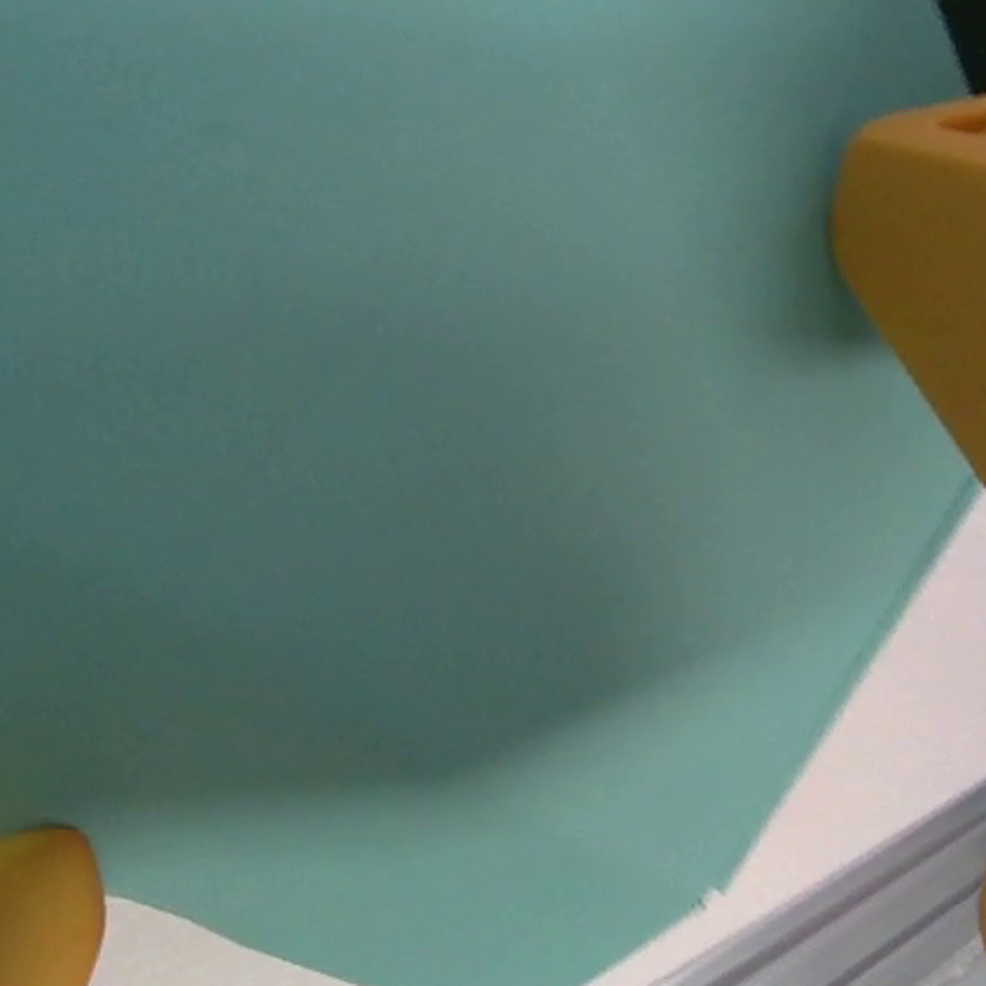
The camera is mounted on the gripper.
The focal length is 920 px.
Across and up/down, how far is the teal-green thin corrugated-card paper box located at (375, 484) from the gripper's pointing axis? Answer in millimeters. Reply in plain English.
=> To line the gripper up with the teal-green thin corrugated-card paper box located at (375, 484) in its own frame, it should move 20 millimeters left and 33 millimeters up.
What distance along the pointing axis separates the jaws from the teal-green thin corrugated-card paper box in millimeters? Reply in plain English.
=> The approach depth from the fingertips to the teal-green thin corrugated-card paper box is about 22 millimeters.
